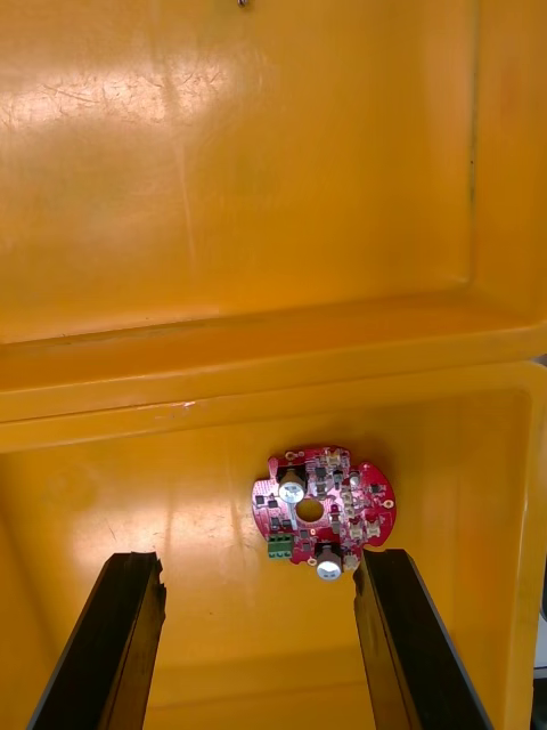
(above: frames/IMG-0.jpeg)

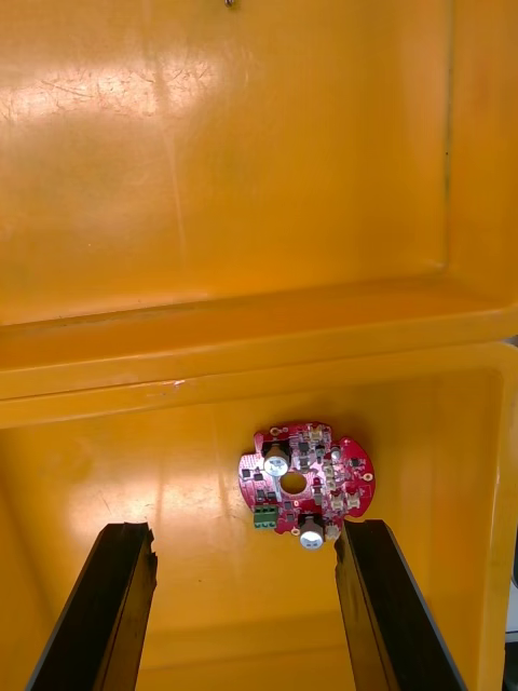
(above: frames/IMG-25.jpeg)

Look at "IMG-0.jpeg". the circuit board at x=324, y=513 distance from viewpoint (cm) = 28.6
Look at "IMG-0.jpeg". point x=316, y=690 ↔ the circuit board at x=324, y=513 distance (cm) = 17.1
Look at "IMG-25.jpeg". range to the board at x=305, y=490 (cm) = 28.5
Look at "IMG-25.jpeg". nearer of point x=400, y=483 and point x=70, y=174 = point x=70, y=174
